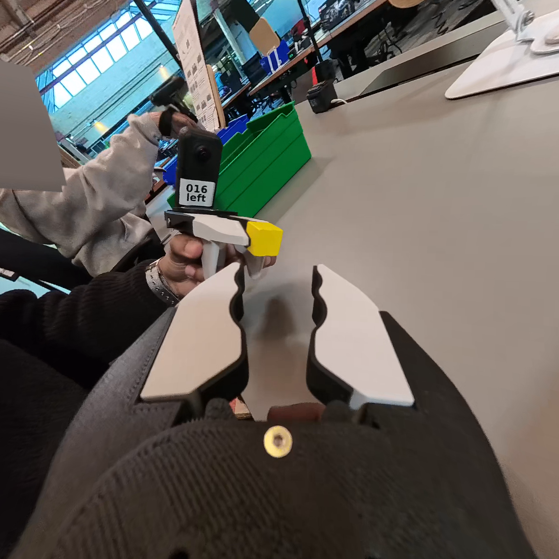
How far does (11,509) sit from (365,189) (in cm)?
45.0

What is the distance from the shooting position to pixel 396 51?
2940 mm

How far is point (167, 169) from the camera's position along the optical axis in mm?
1157

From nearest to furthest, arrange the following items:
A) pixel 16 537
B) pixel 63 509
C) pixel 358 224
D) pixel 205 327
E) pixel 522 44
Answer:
pixel 63 509, pixel 205 327, pixel 16 537, pixel 358 224, pixel 522 44

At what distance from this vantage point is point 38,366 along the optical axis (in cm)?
26.4

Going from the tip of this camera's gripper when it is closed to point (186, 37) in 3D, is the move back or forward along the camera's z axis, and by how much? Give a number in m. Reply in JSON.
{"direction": "forward", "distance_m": 0.868}

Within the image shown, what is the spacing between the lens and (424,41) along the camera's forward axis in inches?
105.45

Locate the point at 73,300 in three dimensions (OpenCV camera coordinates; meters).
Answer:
(-0.290, 0.030, 0.330)

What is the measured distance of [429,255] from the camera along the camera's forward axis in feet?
0.673

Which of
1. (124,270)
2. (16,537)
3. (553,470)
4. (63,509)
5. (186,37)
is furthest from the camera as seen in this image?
(186,37)

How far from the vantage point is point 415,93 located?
1.344ft

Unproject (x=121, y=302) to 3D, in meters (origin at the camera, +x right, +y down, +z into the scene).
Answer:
(-0.218, 0.032, 0.325)

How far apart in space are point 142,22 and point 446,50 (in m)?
7.119

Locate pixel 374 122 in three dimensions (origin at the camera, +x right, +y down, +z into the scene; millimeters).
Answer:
(174, -288, 430)

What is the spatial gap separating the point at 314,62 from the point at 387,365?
2.843 meters

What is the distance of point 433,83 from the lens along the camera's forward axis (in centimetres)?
39.1

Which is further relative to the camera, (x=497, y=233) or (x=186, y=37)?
(x=186, y=37)

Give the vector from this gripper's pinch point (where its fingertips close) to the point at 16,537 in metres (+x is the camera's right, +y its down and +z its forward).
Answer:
(-0.182, 0.186, 0.017)

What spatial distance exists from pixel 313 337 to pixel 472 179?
0.848ft

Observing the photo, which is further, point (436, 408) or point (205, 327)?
point (205, 327)

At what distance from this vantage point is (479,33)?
1.353 ft

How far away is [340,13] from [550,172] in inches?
92.77

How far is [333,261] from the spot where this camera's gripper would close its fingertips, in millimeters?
136

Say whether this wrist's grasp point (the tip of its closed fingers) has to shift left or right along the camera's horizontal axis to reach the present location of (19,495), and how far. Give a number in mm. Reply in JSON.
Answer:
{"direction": "left", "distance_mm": 198}

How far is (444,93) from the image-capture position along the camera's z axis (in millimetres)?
357

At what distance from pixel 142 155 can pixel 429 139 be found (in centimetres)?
69.9

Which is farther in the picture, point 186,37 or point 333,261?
point 186,37
